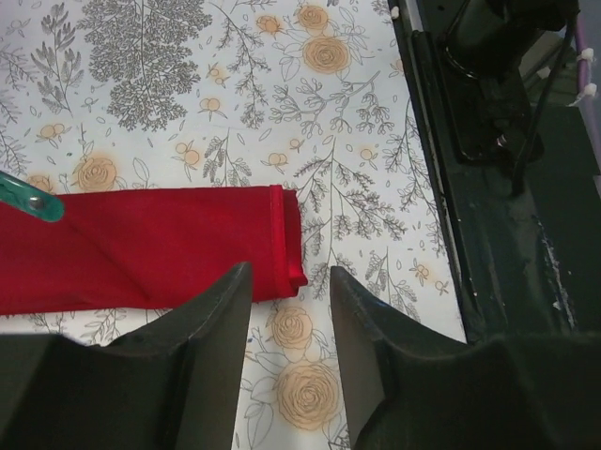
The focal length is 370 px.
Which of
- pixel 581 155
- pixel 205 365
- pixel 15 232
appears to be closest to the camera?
pixel 205 365

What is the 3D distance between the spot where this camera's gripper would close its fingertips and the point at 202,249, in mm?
89

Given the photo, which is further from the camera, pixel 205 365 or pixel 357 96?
pixel 357 96

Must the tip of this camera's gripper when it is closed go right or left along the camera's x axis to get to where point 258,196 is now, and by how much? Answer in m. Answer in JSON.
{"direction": "left", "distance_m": 0.020}

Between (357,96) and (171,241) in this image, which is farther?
(357,96)

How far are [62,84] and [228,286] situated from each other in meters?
0.26

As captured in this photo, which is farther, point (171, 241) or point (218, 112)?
point (218, 112)

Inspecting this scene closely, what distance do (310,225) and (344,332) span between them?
0.501ft

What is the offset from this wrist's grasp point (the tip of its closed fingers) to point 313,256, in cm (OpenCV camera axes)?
(1.5, 0.1, 10.2)

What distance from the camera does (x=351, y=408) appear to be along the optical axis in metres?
0.10

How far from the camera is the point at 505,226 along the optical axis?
0.27m

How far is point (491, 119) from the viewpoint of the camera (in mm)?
291

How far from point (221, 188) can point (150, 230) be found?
50 mm

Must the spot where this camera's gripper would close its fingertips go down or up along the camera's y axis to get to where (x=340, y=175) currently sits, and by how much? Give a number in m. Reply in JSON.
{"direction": "up", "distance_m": 0.057}

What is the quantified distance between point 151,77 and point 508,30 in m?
0.27

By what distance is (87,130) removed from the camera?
26.8 centimetres

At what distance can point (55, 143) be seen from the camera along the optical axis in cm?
26.3

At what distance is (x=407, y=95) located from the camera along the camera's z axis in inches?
11.78

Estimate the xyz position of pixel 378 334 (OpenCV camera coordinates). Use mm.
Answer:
(18, 22, 78)

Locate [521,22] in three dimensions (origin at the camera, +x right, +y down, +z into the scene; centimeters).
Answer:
(15.4, -13.9, 24.5)

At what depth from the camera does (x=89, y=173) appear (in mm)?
258

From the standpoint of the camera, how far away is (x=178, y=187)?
0.26 metres

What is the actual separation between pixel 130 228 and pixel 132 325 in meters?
0.06

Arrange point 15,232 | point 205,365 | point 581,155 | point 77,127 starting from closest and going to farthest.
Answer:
point 205,365 → point 15,232 → point 77,127 → point 581,155

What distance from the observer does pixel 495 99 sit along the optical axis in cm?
29.7

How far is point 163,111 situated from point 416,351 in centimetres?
26.9

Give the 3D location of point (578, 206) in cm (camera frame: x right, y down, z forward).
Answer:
(21.9, -1.7, 27.9)
